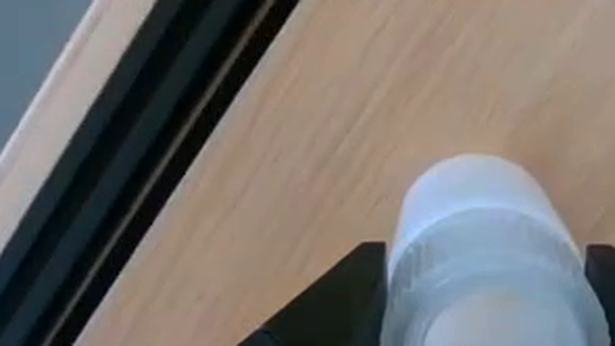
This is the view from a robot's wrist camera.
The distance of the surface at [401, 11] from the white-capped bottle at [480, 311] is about 88mm.
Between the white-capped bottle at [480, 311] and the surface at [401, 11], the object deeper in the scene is the surface at [401, 11].
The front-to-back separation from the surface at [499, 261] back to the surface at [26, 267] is 125mm.
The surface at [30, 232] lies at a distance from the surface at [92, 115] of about 38mm.
